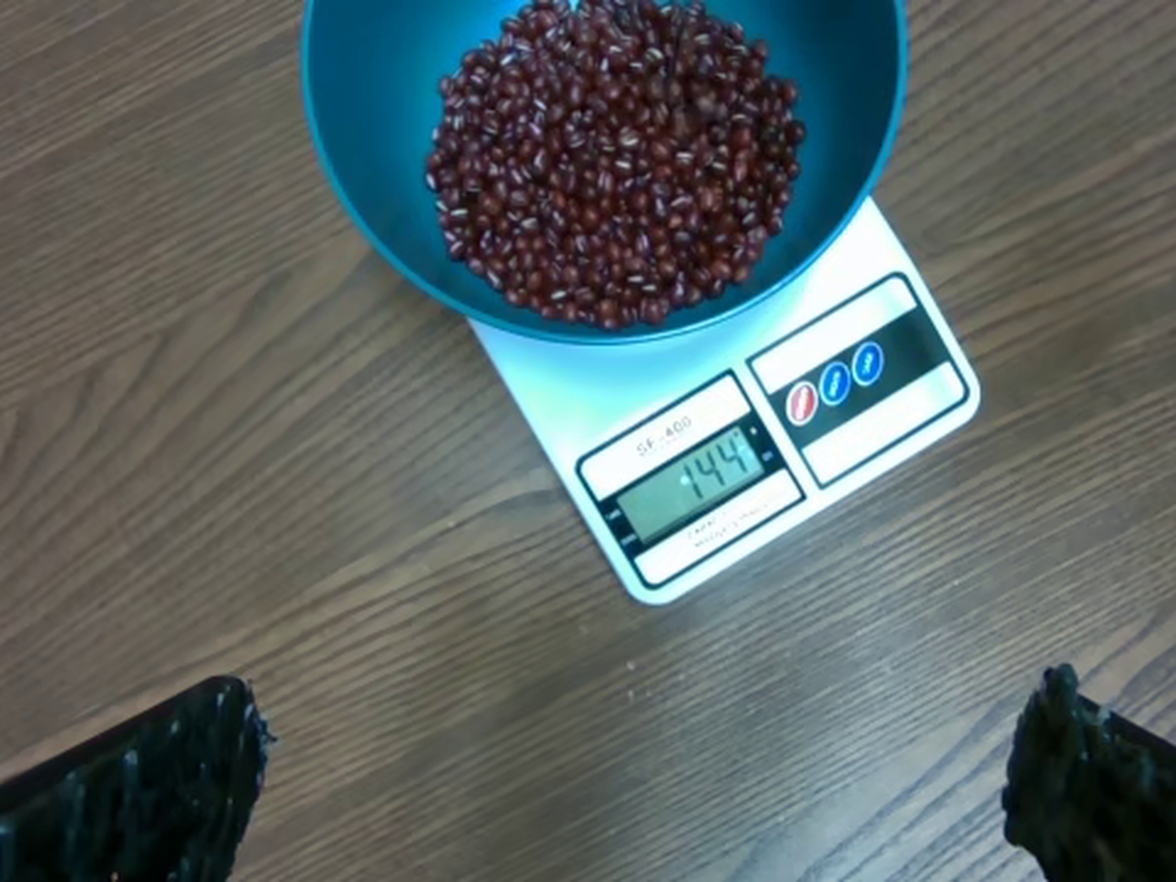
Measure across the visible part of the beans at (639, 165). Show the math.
Physical size ≈ 12.7 cm
Edge pixels: (427, 165), (799, 165)
Size in the image = 799 - 427 = 372 px
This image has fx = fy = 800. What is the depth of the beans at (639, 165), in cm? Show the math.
Distance from the camera = focal length · physical size / size in the image = 800 · 12.7 / 372 = 27.3 cm
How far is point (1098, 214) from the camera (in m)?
0.32
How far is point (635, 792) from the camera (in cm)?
29.9
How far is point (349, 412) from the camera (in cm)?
31.3
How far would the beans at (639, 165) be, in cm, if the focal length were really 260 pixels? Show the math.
Distance from the camera = focal length · physical size / size in the image = 260 · 12.7 / 372 = 8.9 cm
